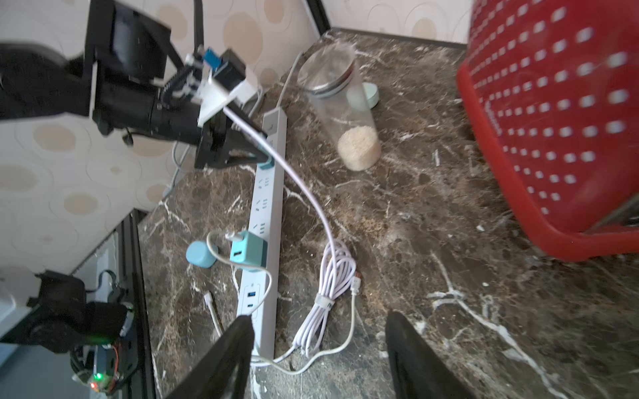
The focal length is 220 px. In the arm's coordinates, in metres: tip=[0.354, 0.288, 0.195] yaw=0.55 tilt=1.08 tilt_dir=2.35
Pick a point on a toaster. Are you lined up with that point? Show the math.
Toaster: pixel (553, 120)
Where the gripper would land if it went straight down: (388, 343)
Gap right in the image ≈ 0.153 m
Gap up in the image ≈ 0.122 m
Image right, in the arm's axes = (cos(yaw), sin(yaw)) = (cos(0.55), sin(0.55)) = (0.853, 0.523)
Image up, in the arm's axes = (-sin(yaw), cos(yaw)) = (-0.523, 0.853)
Move = gap right * image right + gap up * image up = 0.153 * (0.853, 0.523) + 0.122 * (-0.523, 0.853) = (0.067, 0.184) m
Target = tip + move = (0.354, 0.288) + (0.067, 0.184) = (0.421, 0.472) m
Distance to move = sqrt(0.067^2 + 0.184^2) = 0.196 m
Lined up (within 0.02 m)? 0.196 >= 0.02, so no
